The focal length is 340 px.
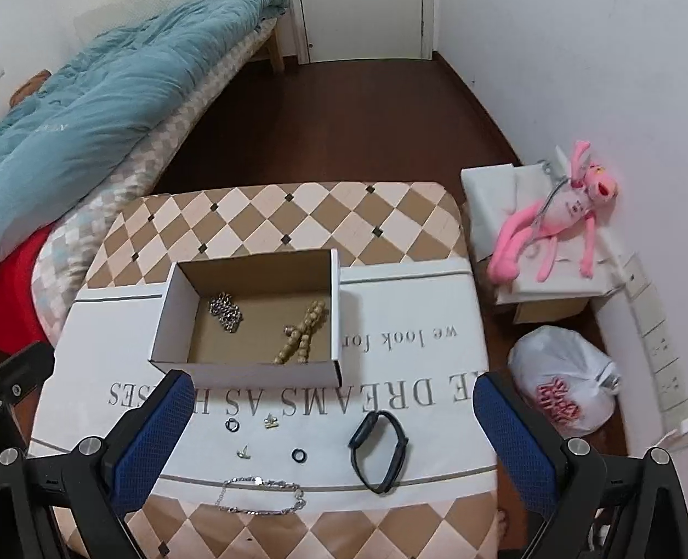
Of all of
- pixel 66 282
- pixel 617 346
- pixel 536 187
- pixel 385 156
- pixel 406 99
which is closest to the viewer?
pixel 66 282

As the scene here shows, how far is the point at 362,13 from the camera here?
171.5 cm

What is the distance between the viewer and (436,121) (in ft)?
4.752

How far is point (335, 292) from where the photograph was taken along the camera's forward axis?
305mm

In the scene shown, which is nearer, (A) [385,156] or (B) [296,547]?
(B) [296,547]

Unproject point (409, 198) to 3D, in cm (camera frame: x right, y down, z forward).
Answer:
(9.6, -11.8, 47.7)

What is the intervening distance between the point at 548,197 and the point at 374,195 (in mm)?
541

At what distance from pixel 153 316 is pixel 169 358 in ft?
0.358

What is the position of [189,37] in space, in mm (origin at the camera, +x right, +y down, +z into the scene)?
(-473, -757, 771)

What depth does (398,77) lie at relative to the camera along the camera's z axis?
179.5 centimetres

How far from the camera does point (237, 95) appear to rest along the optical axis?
1788 millimetres

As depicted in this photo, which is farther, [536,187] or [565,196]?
[536,187]

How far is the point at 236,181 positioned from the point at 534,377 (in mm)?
1208

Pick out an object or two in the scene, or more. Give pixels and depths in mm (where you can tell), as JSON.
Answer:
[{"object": "cardboard box", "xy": [248, 372], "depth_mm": 283}, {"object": "black wristband", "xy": [380, 444], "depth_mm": 291}, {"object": "bead bracelet", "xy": [300, 332]}, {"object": "white cloth", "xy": [412, 299], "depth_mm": 380}, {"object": "silver chain", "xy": [225, 313]}, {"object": "thin silver bracelet", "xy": [261, 496]}]

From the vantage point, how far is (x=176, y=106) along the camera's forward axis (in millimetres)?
719

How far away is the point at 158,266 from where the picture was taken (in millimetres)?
435

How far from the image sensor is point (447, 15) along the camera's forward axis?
1.530m

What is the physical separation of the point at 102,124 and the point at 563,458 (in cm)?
77.9
